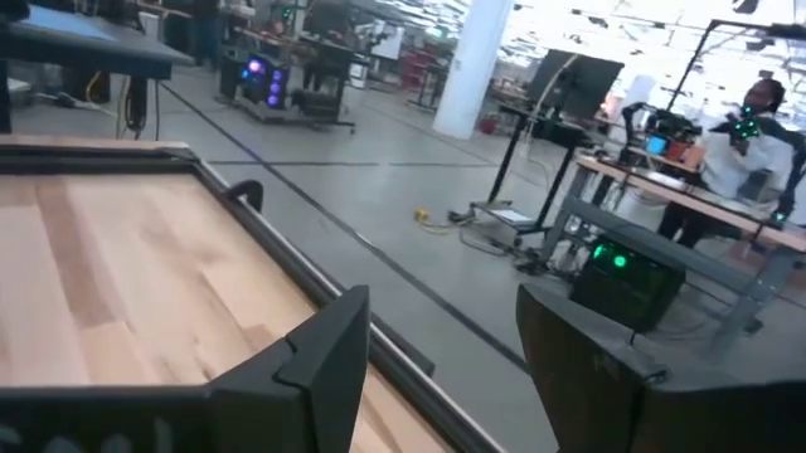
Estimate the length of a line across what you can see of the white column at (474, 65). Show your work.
Real size ≈ 52.2 cm
Edge pixels: (454, 59), (492, 71)
Size in pixels = √((492 − 454)² + (71 − 59)²) = 40 px
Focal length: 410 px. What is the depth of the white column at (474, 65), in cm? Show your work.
Depth = focal length × real size ÷ size in pixels = 410 × 52.2 ÷ 40 = 535.0 cm
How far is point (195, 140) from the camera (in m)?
3.622
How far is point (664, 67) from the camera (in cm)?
457.8
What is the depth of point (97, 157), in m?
0.666
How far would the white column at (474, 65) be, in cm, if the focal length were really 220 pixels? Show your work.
Depth = focal length × real size ÷ size in pixels = 220 × 52.2 ÷ 40 = 287.1 cm
